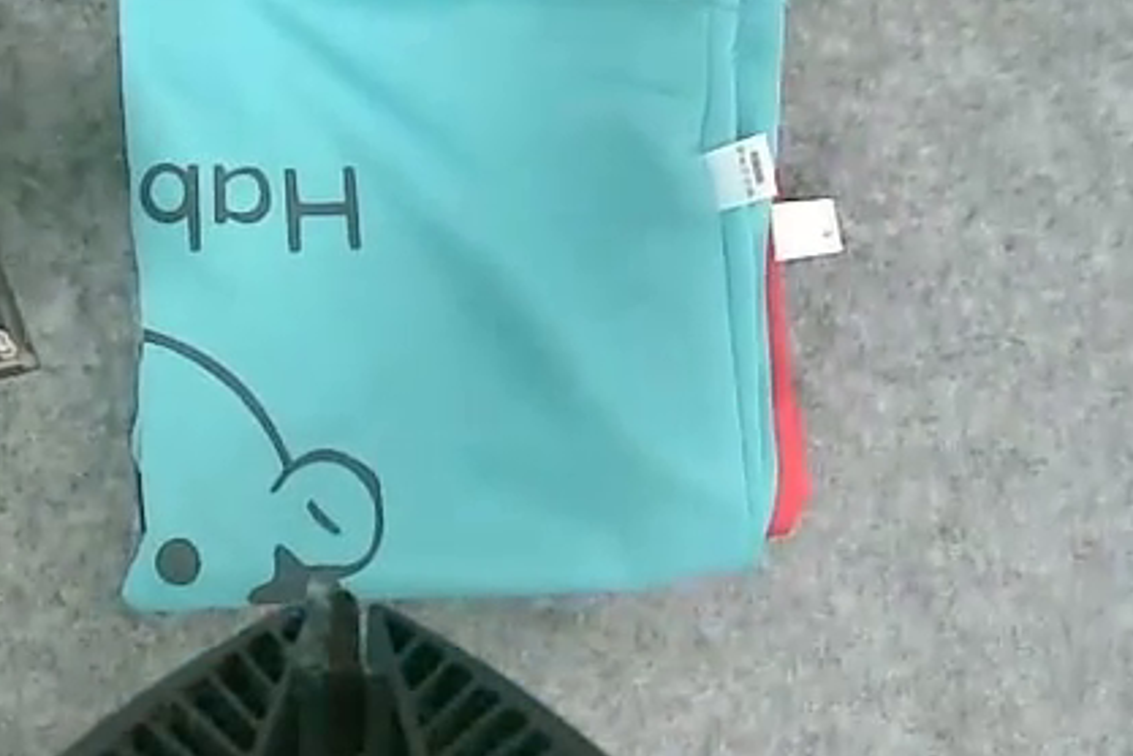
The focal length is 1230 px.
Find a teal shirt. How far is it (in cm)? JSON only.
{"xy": [444, 267], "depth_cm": 27.5}
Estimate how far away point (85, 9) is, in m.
0.295
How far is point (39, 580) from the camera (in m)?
0.286
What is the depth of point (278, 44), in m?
0.270
